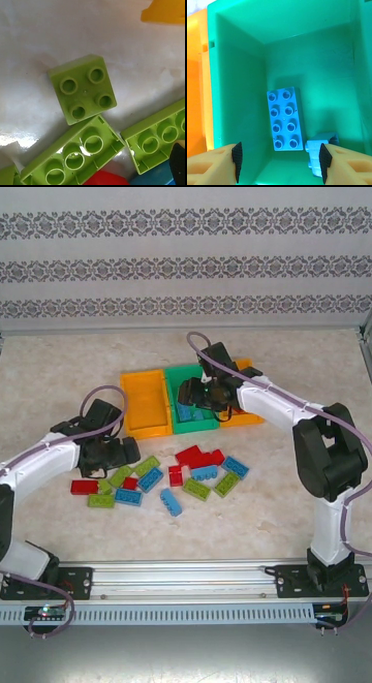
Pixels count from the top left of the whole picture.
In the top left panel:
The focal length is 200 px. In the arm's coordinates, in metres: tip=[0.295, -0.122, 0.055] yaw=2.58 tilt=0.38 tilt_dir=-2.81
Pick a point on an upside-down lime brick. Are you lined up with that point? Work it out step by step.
Upside-down lime brick: pixel (73, 158)
Where the gripper would land: (61, 117)
Gap right in the image ≈ 0.007 m
Gap up in the image ≈ -0.026 m
Image right, in the arm's axes = (cos(yaw), sin(yaw)) = (cos(2.58), sin(2.58)) = (-0.846, 0.533)
Image up, in the arm's axes = (-sin(yaw), cos(yaw)) = (-0.533, -0.846)
Move = gap right · image right + gap up · image up = 0.007 · (-0.846, 0.533) + (-0.026) · (-0.533, -0.846) = (0.008, 0.026) m
New position = tip + move = (0.295, -0.122) + (0.008, 0.026) = (0.303, -0.096) m
Length of the move = √(0.008² + 0.026²) = 0.027 m
Lined up (within 0.02 m)? 0.027 ≥ 0.02, so no
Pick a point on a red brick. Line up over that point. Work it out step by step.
Red brick: pixel (106, 184)
Where the gripper would land: (61, 117)
Gap right in the image ≈ 0.026 m
Gap up in the image ≈ -0.040 m
Image right, in the arm's axes = (cos(yaw), sin(yaw)) = (cos(2.58), sin(2.58)) = (-0.846, 0.533)
Image up, in the arm's axes = (-sin(yaw), cos(yaw)) = (-0.533, -0.846)
Move = gap right · image right + gap up · image up = 0.026 · (-0.846, 0.533) + (-0.040) · (-0.533, -0.846) = (-0.001, 0.048) m
New position = tip + move = (0.295, -0.122) + (-0.001, 0.048) = (0.294, -0.074) m
Length of the move = √((-0.001)² + 0.048²) = 0.048 m
Lined up to begin with (within 0.02 m)? 0.048 ≥ 0.02, so no
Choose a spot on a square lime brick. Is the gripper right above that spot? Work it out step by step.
Square lime brick: pixel (82, 88)
Where the gripper would land: (61, 117)
Gap right in the image ≈ 0.008 m
Gap up in the image ≈ 0.024 m
Image right, in the arm's axes = (cos(yaw), sin(yaw)) = (cos(2.58), sin(2.58)) = (-0.846, 0.533)
Image up, in the arm's axes = (-sin(yaw), cos(yaw)) = (-0.533, -0.846)
Move = gap right · image right + gap up · image up = 0.008 · (-0.846, 0.533) + 0.024 · (-0.533, -0.846) = (-0.020, -0.016) m
New position = tip + move = (0.295, -0.122) + (-0.020, -0.016) = (0.275, -0.138) m
Length of the move = √((-0.020)² + (-0.016)²) = 0.026 m
Lined up (within 0.02 m)? 0.026 ≥ 0.02, so no
